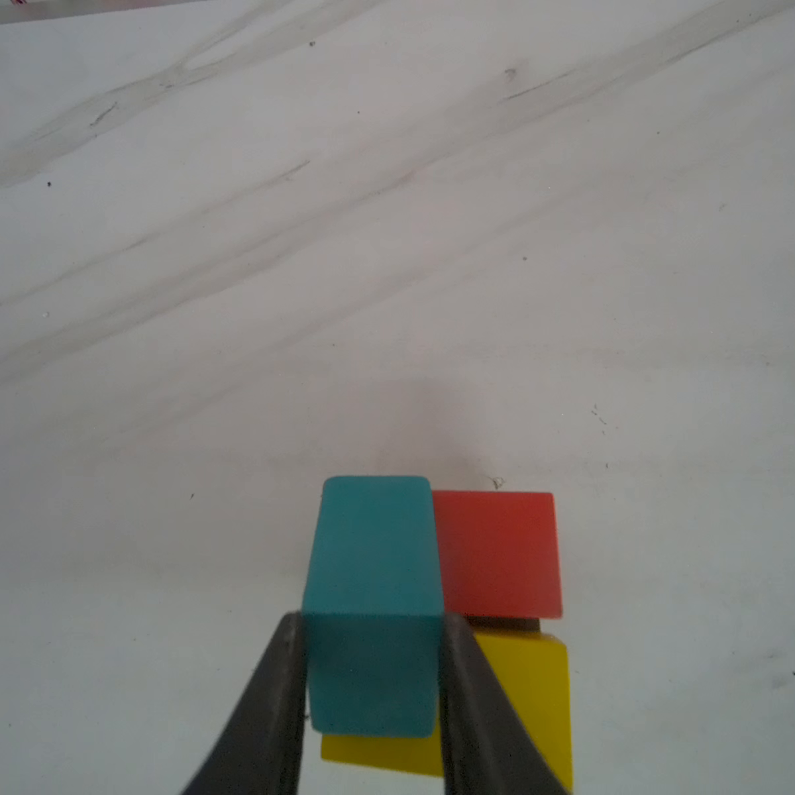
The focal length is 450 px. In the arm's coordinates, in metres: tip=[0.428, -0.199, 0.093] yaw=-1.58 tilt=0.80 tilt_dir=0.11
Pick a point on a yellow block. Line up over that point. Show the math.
Yellow block: at (523, 655)
Where the gripper would land: (370, 644)
Gap right in the picture ≈ 0.036 m
Gap up in the picture ≈ -0.007 m
Picture right, in the arm's axes = (cos(yaw), sin(yaw)) = (cos(-1.58), sin(-1.58)) = (-0.009, -1.000)
Picture up, in the arm's axes = (-sin(yaw), cos(yaw)) = (1.000, -0.009)
Move = gap right × picture right + gap up × picture up = 0.036 × (-0.009, -1.000) + (-0.007) × (1.000, -0.009) = (-0.007, -0.036) m
Goal = tip + move = (0.428, -0.199) + (-0.007, -0.036) = (0.421, -0.235) m
Length of the move = √((-0.007)² + (-0.036)²) = 0.037 m
Lined up before the move (within 0.02 m)? 0.037 ≥ 0.02, so no
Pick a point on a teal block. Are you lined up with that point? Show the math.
Teal block: at (373, 583)
Where the gripper would land: (370, 644)
Gap right in the picture ≈ 0.001 m
Gap up in the picture ≈ 0.011 m
Picture right, in the arm's axes = (cos(yaw), sin(yaw)) = (cos(-1.58), sin(-1.58)) = (-0.009, -1.000)
Picture up, in the arm's axes = (-sin(yaw), cos(yaw)) = (1.000, -0.009)
Move = gap right × picture right + gap up × picture up = 0.001 × (-0.009, -1.000) + 0.011 × (1.000, -0.009) = (0.011, -0.001) m
Goal = tip + move = (0.428, -0.199) + (0.011, -0.001) = (0.439, -0.200) m
Length of the move = √(0.011² + (-0.001)²) = 0.011 m
Lined up (within 0.02 m)? 0.011 < 0.02, so yes
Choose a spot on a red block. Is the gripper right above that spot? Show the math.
Red block: at (497, 528)
Where the gripper would land: (370, 644)
Gap right in the picture ≈ 0.032 m
Gap up in the picture ≈ 0.022 m
Picture right, in the arm's axes = (cos(yaw), sin(yaw)) = (cos(-1.58), sin(-1.58)) = (-0.009, -1.000)
Picture up, in the arm's axes = (-sin(yaw), cos(yaw)) = (1.000, -0.009)
Move = gap right × picture right + gap up × picture up = 0.032 × (-0.009, -1.000) + 0.022 × (1.000, -0.009) = (0.022, -0.032) m
Goal = tip + move = (0.428, -0.199) + (0.022, -0.032) = (0.450, -0.231) m
Length of the move = √(0.022² + (-0.032)²) = 0.039 m
Lined up (within 0.02 m)? 0.039 ≥ 0.02, so no
